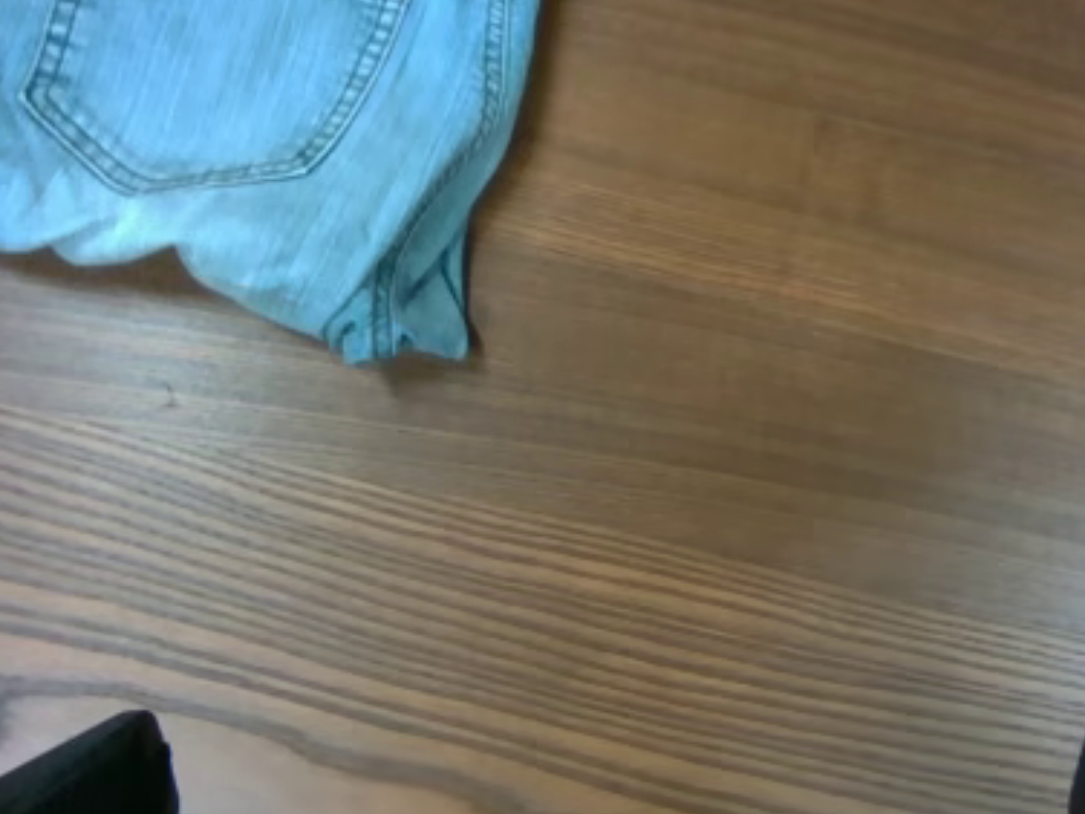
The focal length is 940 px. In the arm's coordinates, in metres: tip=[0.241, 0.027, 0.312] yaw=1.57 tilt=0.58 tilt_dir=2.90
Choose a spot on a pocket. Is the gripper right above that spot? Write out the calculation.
Pocket: pixel (220, 33)
Spot straight below the gripper: (516, 577)
Gap right in the picture ~ -0.126 m
Gap up in the picture ~ 0.222 m
Picture right, in the arm's axes = (cos(yaw), sin(yaw)) = (cos(1.57), sin(1.57)) = (0.001, 1.000)
Picture up, in the arm's axes = (-sin(yaw), cos(yaw)) = (-1.000, 0.001)
Move = gap right * picture right + gap up * picture up = -0.126 * (0.001, 1.000) + 0.222 * (-1.000, 0.001) = (-0.222, -0.126) m
New position = tip + move = (0.241, 0.027) + (-0.222, -0.126) = (0.019, -0.099) m
Length of the move = sqrt((-0.222)**2 + (-0.126)**2) = 0.255 m
Lined up (within 0.02 m)? 0.255 >= 0.02, so no
